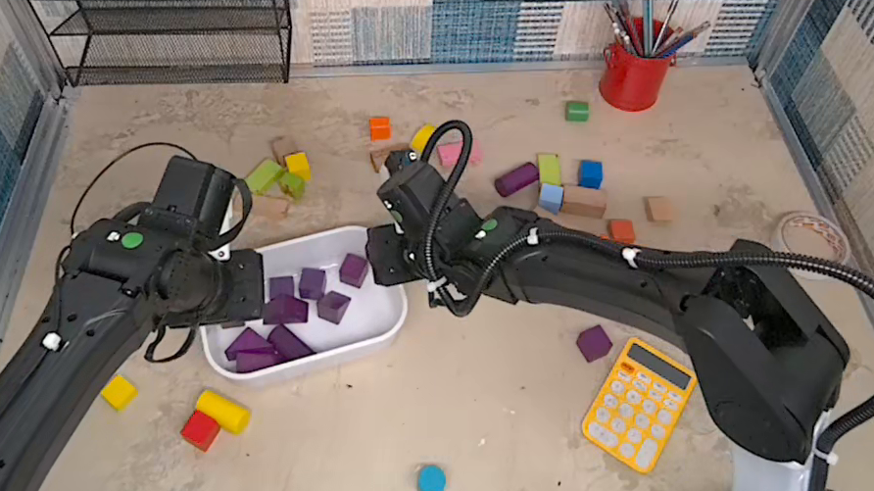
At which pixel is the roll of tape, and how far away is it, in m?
(802, 233), 1.023 m
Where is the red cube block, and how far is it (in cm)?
(201, 430), 85.9 cm
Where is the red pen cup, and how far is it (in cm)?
(632, 83), 116.8 cm
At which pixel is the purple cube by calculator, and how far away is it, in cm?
(596, 348), 91.5 cm
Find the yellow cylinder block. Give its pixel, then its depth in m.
(236, 418), 0.855 m
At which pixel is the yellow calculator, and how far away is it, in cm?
(636, 414), 86.2 cm
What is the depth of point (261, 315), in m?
0.716
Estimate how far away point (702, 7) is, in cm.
119.4
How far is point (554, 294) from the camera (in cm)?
62.1
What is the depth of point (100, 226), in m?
0.567
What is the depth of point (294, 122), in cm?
117.5
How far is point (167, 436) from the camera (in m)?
0.864
